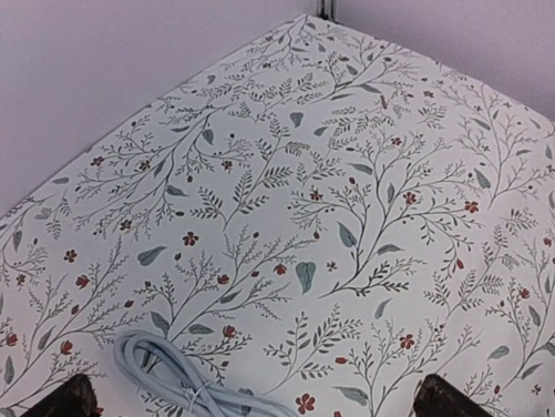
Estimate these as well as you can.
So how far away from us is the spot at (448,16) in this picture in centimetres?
56cm.
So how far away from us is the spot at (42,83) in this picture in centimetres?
38cm.
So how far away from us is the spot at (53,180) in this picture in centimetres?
45cm.
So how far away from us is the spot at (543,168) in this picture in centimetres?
43cm.
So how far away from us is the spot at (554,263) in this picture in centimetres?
34cm.
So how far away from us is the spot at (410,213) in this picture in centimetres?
39cm.
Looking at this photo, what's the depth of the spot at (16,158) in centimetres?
40cm.
